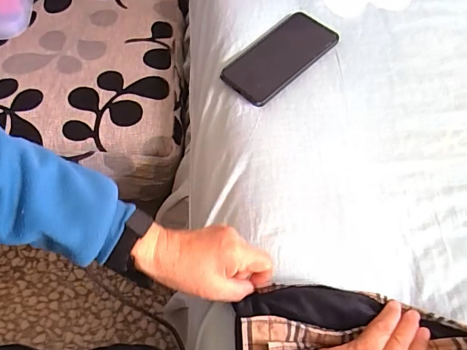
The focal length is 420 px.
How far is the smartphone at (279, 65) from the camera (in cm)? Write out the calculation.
Edges: (237, 93), (320, 23)
Actual size parallel to the image plane: about 14.9 cm
Size in the image = sqrt((320 - 237)^2 + (93 - 23)^2) = 109 px
Depth = focal length * actual size / size in the image = 420 * 14.9 / 109 = 57.4 cm
